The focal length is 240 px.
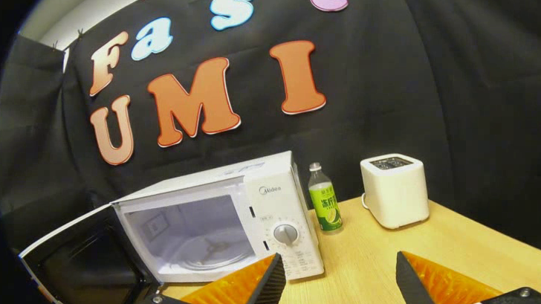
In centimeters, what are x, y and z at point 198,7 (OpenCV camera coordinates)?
(-36.4, -68.2, 81.3)

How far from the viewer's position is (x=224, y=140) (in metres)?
0.83

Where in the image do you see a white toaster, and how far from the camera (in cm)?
(393, 189), 43.6 cm

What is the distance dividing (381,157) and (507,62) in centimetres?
54.3

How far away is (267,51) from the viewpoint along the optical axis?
2.612 feet

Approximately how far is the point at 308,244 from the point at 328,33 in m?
0.80

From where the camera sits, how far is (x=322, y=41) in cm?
77.3

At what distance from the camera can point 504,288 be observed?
14.0cm

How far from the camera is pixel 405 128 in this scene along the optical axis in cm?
76.6

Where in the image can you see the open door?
(82, 265)

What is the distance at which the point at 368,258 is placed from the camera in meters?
0.38

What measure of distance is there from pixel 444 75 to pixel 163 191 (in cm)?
97.4

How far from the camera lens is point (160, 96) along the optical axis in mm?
847

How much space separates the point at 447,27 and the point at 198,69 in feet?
3.13

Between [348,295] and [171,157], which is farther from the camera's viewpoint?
[171,157]

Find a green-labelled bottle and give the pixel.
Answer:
(325, 198)

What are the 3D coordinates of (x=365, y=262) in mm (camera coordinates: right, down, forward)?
(164, 238, 372)

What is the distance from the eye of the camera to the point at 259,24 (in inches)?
31.16

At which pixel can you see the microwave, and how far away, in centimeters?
[276, 206], 36.5 centimeters

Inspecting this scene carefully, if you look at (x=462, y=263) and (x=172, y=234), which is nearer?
(x=462, y=263)

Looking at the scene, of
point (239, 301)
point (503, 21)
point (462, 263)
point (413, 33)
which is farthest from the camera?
point (413, 33)
